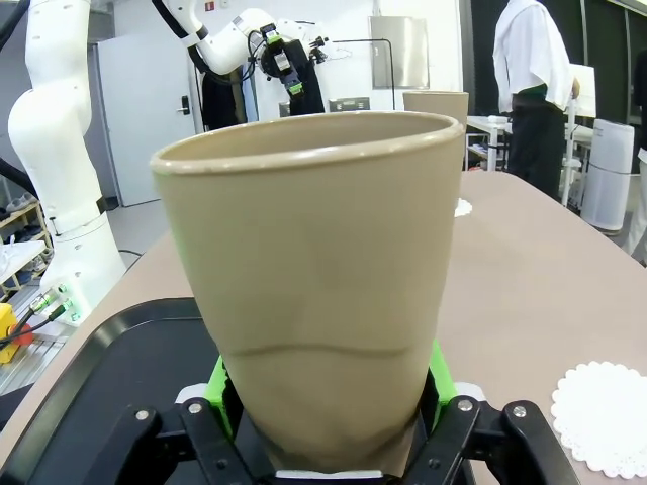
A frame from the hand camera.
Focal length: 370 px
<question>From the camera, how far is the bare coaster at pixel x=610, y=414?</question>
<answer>0.16 m</answer>
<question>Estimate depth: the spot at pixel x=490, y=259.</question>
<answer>0.35 m</answer>
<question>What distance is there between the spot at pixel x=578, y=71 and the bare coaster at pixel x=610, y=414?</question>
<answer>2.87 m</answer>
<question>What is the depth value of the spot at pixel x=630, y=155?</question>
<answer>1.94 m</answer>
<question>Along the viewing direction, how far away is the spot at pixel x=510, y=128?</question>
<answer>2.23 m</answer>
